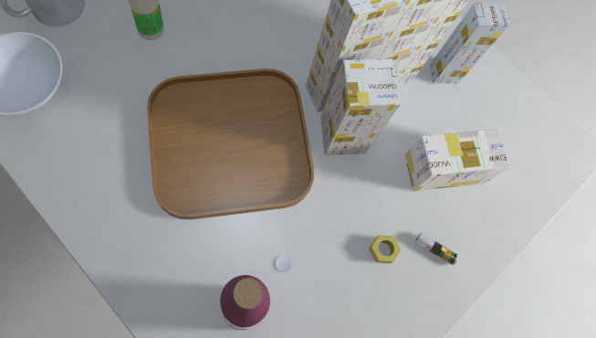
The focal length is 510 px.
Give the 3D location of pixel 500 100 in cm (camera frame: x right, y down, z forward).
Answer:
(35.2, -11.9, 91.2)

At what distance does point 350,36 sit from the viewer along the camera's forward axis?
652 millimetres

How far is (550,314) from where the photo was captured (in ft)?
4.711

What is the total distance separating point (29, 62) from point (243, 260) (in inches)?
18.83

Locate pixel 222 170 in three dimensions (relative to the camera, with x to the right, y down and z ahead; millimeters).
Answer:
(-120, 2, 804)

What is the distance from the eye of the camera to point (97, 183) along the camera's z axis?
775 millimetres

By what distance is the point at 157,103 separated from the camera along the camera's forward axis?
2.709 feet

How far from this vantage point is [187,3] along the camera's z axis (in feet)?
2.945

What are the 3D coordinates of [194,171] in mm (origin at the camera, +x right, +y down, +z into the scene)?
(-162, 4, 797)

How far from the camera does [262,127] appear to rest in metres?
0.836

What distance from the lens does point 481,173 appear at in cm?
78.7

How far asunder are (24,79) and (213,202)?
0.371 metres

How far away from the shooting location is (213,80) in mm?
852

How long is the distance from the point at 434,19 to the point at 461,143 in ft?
0.631

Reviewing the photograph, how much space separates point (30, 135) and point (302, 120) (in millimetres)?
431

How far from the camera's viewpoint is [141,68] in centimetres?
84.6
